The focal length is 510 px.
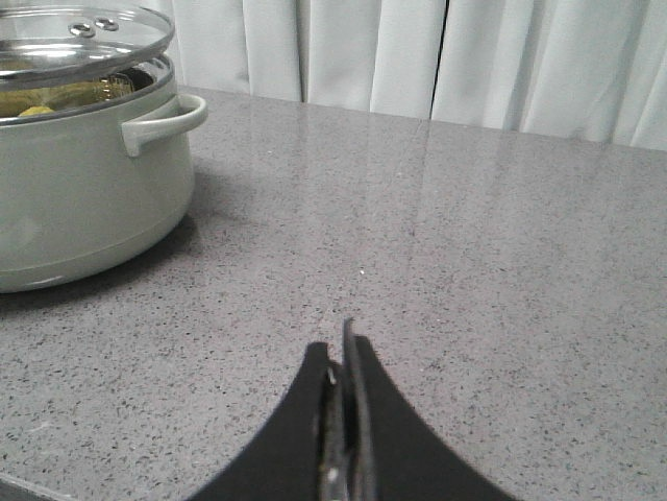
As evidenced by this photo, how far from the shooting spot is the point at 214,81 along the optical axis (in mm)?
827

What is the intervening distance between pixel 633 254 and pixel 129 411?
0.432 m

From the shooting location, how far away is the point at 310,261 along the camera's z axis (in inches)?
17.04

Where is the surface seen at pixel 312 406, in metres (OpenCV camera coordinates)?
(-0.003, 0.027, 0.084)

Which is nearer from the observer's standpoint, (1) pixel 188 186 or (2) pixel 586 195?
(1) pixel 188 186

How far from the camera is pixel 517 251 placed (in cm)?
46.1

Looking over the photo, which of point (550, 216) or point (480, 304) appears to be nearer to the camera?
point (480, 304)

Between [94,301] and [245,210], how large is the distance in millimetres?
171

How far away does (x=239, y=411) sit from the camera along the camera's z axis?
0.300 m

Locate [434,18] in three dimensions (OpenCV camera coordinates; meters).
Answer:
(0.137, -0.291, 0.685)

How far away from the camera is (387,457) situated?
0.070 metres

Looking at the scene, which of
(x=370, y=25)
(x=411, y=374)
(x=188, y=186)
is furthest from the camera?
(x=370, y=25)

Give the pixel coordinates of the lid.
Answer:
(78, 37)

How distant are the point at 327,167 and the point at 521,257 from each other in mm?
246

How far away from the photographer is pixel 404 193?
0.550 m

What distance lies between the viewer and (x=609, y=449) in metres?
0.289

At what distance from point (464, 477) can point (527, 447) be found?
0.841ft

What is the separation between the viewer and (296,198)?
529mm
